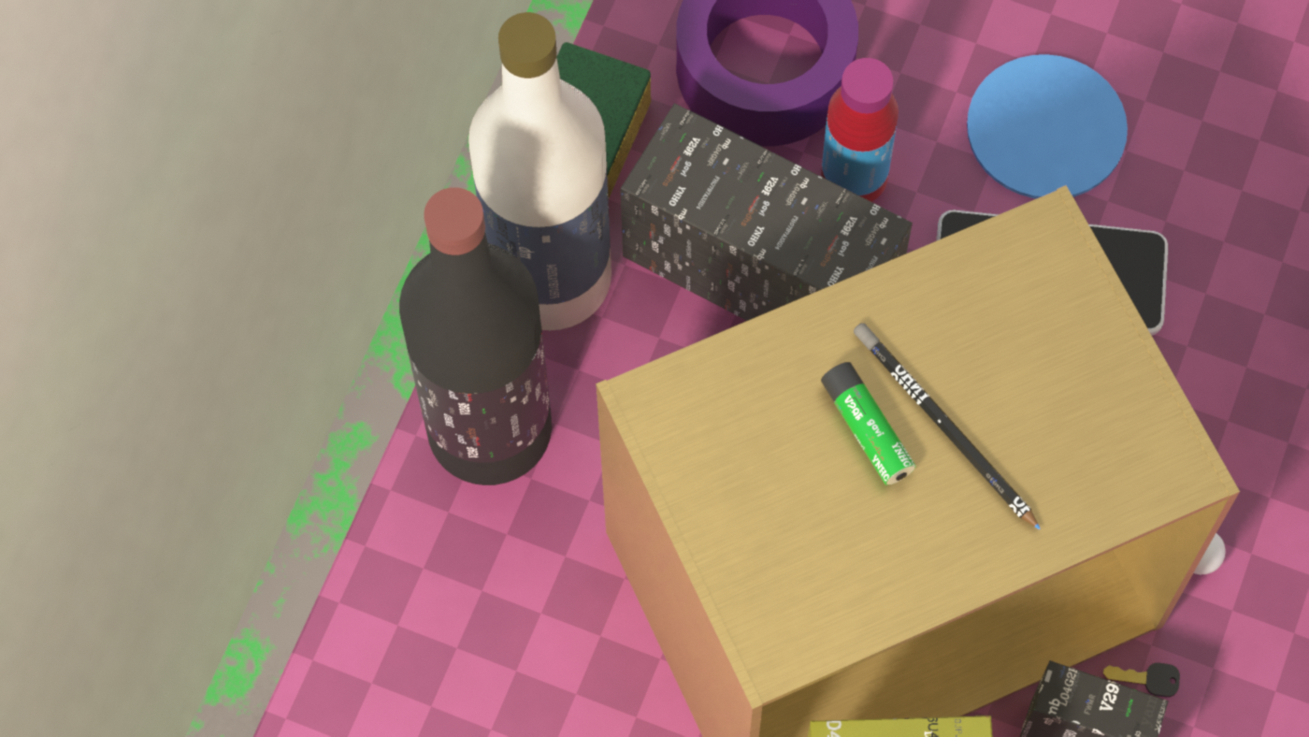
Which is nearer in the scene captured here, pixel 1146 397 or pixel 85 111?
pixel 1146 397

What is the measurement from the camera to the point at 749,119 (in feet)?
5.64

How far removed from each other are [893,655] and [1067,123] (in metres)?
0.37

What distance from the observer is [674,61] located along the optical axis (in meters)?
1.77

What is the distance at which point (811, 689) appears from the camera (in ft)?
5.29

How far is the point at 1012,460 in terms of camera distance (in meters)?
1.42

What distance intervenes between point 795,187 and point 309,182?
55.4 cm

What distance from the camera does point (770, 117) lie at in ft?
5.62

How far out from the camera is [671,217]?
1.63m

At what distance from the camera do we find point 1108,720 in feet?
4.99

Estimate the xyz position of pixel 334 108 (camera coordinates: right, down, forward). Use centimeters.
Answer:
(-23.8, -19.3, 206.1)

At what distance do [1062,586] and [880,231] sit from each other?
0.24m

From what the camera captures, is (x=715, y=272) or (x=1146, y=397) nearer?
(x=1146, y=397)

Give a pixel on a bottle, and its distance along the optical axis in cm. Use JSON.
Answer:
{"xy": [476, 347], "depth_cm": 148.3}

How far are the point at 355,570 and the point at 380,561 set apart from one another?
0.60 inches

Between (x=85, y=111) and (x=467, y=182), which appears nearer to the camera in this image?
(x=85, y=111)

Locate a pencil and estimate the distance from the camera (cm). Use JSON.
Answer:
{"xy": [945, 424], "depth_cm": 141.7}

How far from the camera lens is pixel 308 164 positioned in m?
2.05

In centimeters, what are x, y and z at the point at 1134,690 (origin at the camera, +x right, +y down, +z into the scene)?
(26.5, 17.8, 152.8)
